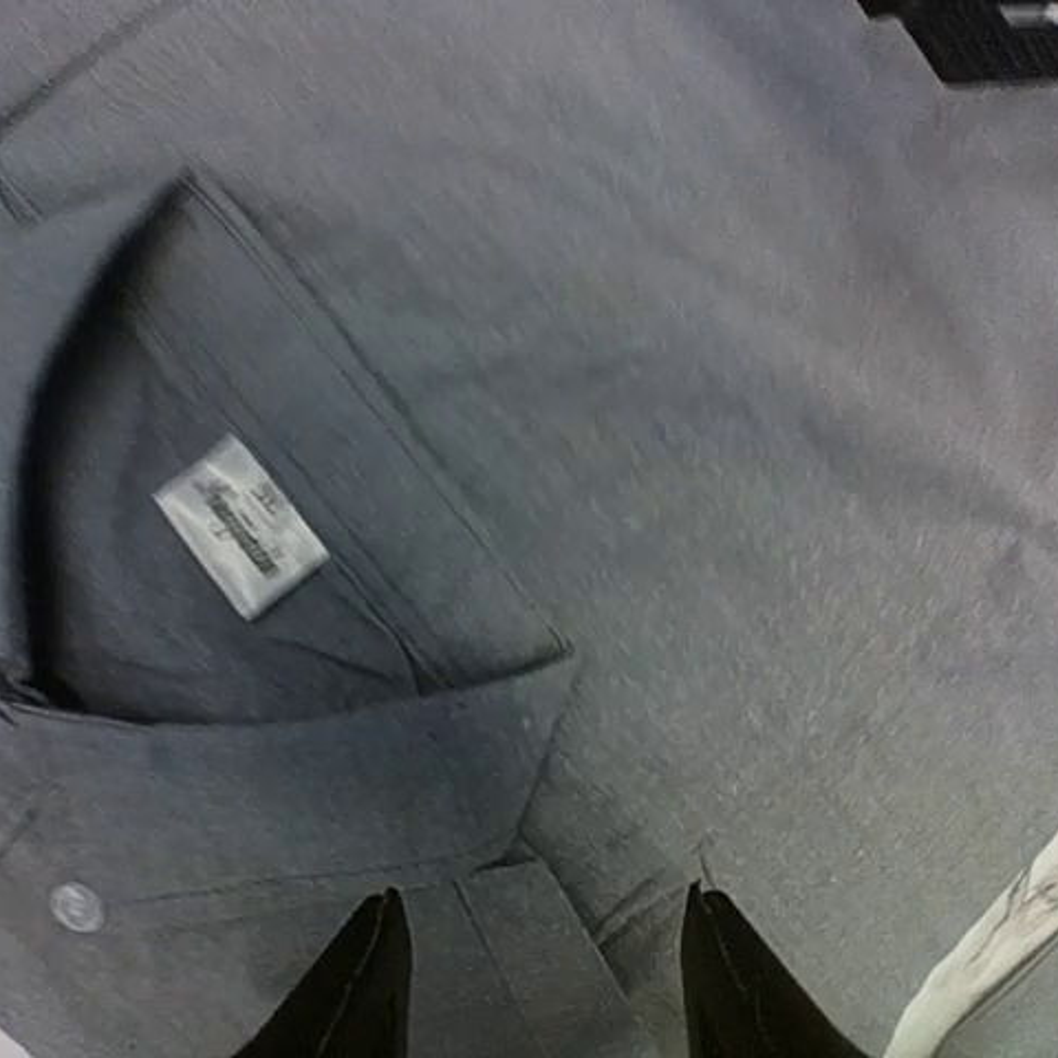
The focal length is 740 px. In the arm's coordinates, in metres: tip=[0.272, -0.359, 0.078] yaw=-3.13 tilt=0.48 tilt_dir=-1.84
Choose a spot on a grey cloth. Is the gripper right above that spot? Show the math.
Grey cloth: at (732, 391)
Spot straight below the gripper: (503, 793)
Gap right in the picture: about 0.056 m
Gap up in the picture: about 0.091 m
Picture right, in the arm's axes = (cos(yaw), sin(yaw)) = (cos(-3.13), sin(-3.13)) = (-1.000, -0.012)
Picture up, in the arm's axes = (-sin(yaw), cos(yaw)) = (0.012, -1.000)
Move = gap right * picture right + gap up * picture up = 0.056 * (-1.000, -0.012) + 0.091 * (0.012, -1.000) = (-0.055, -0.092) m
New position = tip + move = (0.272, -0.359) + (-0.055, -0.092) = (0.217, -0.451) m
Distance to move = sqrt((-0.055)^2 + (-0.092)^2) = 0.107 m
Lined up (within 0.02 m)? 0.107 >= 0.02, so no
